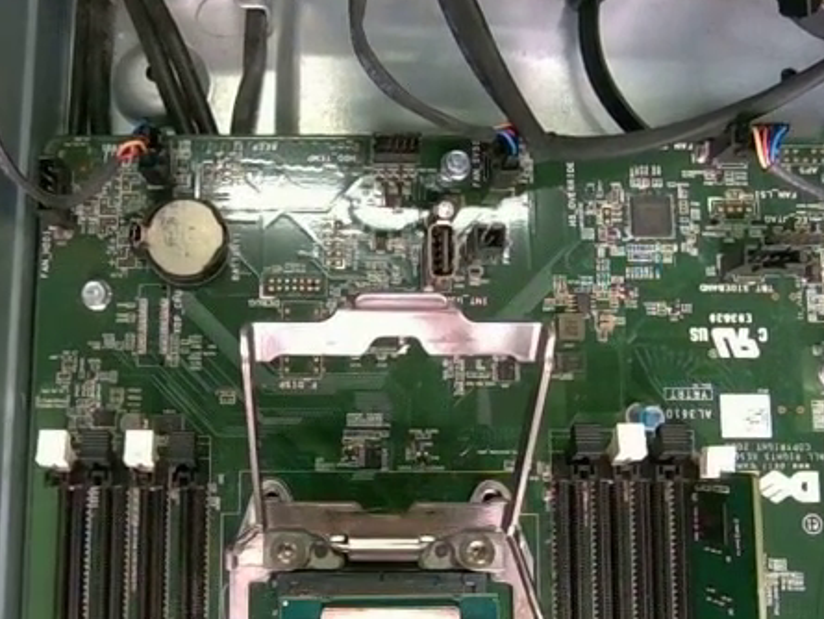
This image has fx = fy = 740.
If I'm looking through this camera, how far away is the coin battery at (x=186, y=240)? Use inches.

Looks like 7.3 inches.

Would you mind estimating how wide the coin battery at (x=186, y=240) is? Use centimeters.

Around 2.1 centimeters across.

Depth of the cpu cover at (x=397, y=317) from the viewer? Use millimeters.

Looks like 139 millimeters.

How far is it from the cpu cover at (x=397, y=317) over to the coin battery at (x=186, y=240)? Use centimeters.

About 7.3 centimeters apart.

